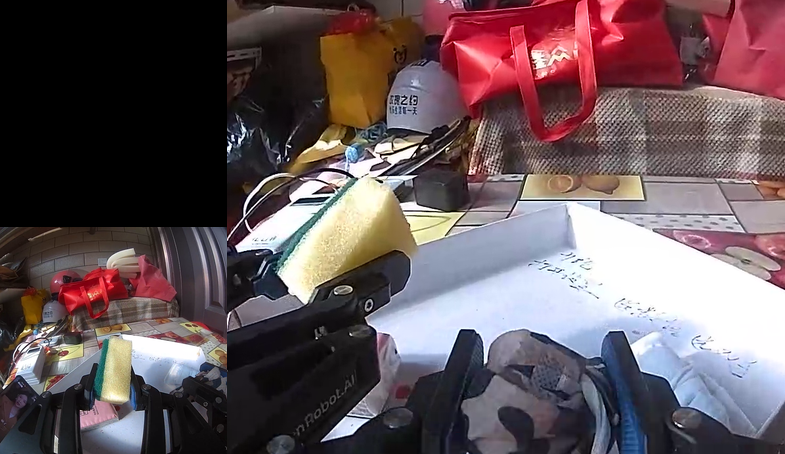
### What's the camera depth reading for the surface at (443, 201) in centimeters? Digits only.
49.2

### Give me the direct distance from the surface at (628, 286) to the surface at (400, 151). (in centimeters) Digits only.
62.0

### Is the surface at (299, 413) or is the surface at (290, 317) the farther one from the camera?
surface at (290, 317)

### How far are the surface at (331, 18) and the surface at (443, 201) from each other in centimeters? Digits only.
65.1

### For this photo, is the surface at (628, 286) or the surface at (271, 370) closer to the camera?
surface at (271, 370)

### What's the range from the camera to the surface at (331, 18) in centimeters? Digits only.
80.3

